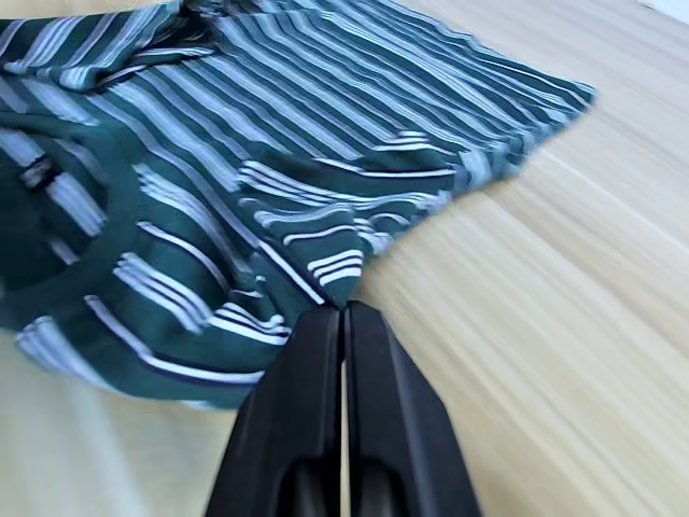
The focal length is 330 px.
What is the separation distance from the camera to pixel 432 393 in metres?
0.064

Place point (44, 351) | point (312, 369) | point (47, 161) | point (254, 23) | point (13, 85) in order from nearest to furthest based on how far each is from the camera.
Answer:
1. point (312, 369)
2. point (44, 351)
3. point (47, 161)
4. point (13, 85)
5. point (254, 23)

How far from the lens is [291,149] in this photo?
19.9 centimetres

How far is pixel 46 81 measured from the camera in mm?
222

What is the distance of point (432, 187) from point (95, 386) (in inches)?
7.13

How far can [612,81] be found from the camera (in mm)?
323

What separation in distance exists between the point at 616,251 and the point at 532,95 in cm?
16.2

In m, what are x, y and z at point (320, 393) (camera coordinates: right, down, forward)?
(-0.005, 0.022, 0.062)

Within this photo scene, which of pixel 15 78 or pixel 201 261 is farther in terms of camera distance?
pixel 15 78

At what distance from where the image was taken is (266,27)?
0.970 ft

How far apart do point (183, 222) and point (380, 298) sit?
97 mm

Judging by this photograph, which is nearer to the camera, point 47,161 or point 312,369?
point 312,369

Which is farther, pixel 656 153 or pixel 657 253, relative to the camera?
pixel 656 153

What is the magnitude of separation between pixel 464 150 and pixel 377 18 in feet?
0.744

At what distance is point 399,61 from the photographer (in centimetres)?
28.8

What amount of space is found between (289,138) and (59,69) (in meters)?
0.175

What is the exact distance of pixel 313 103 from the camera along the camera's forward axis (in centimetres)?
23.3

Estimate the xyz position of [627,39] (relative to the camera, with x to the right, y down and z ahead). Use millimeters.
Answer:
(357, -304, 404)

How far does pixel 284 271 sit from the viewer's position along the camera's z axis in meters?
0.135

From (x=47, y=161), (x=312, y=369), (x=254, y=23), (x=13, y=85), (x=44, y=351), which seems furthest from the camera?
(x=254, y=23)

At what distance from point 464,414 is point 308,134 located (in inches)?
7.19

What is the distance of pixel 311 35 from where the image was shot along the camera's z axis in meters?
0.298

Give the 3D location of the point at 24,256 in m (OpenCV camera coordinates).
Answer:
(-0.135, -0.009, 0.136)
